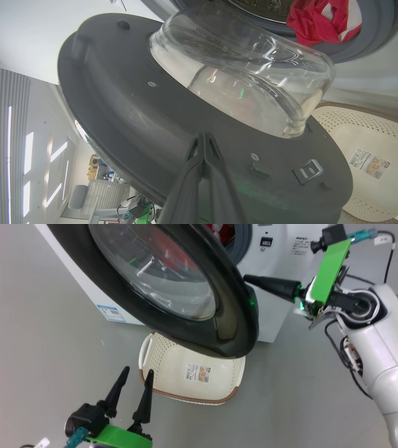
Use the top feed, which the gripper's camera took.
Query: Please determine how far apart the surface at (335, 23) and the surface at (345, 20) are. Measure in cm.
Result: 1.6 cm
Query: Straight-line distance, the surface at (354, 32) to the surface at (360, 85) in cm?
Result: 14.0 cm
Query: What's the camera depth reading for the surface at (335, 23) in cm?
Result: 27.2 cm
